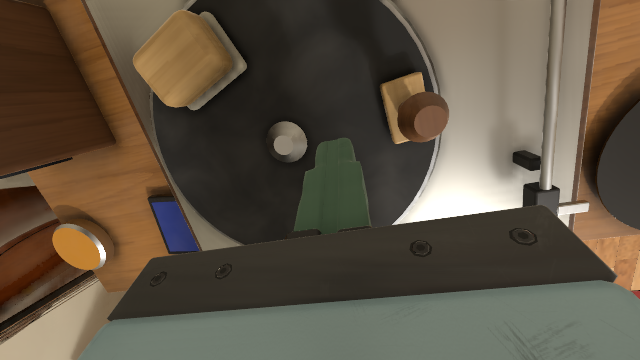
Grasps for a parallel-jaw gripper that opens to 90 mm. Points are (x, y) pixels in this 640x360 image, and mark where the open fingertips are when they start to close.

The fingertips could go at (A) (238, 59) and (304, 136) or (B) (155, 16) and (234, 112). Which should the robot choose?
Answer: B

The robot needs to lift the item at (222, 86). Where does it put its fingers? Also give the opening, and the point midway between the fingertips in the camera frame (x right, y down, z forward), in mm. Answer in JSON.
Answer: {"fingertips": [[154, 15], [240, 109]], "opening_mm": 86, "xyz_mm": [-91, -87, 188]}

